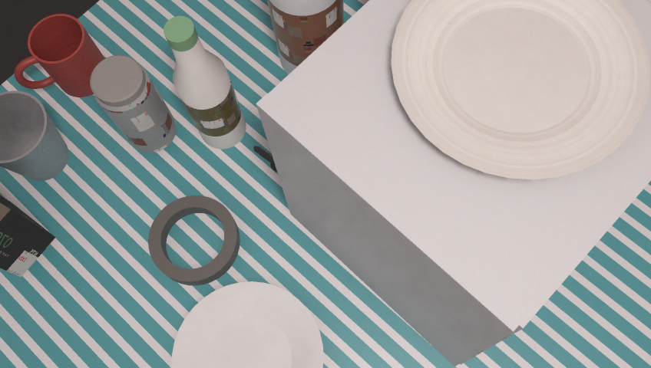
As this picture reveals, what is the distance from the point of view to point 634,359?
2.466 ft

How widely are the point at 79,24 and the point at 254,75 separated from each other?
225 mm

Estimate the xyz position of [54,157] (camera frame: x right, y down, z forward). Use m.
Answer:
(-0.331, -0.032, 0.822)

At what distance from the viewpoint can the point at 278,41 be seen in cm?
83.0

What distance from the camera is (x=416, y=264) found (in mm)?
540

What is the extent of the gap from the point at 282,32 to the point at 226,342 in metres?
0.367

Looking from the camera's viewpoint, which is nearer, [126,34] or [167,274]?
[167,274]

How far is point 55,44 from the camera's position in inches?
34.50

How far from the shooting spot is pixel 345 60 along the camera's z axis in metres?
0.553

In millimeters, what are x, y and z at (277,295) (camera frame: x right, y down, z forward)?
(-55, 129, 776)

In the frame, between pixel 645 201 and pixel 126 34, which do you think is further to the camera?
pixel 126 34

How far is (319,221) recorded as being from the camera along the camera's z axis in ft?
2.357

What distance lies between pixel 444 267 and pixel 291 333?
327 millimetres

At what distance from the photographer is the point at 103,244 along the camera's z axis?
824 millimetres

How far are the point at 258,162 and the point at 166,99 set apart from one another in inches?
6.09

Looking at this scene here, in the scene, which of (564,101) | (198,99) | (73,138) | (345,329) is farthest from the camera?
(73,138)

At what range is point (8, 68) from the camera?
1789mm
